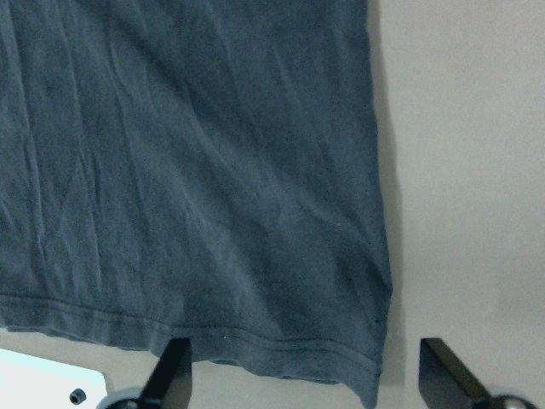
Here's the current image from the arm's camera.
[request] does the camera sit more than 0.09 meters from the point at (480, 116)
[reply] Yep.
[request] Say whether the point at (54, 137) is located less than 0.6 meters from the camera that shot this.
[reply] Yep.
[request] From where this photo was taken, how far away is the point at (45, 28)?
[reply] 0.218 meters.
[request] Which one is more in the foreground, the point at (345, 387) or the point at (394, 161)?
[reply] The point at (394, 161).
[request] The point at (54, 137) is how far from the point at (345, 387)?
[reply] 0.226 meters.
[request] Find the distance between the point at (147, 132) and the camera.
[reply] 0.216 meters.
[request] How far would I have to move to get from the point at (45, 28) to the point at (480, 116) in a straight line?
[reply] 0.229 meters.
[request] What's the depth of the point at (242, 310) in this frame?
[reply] 0.230 meters.
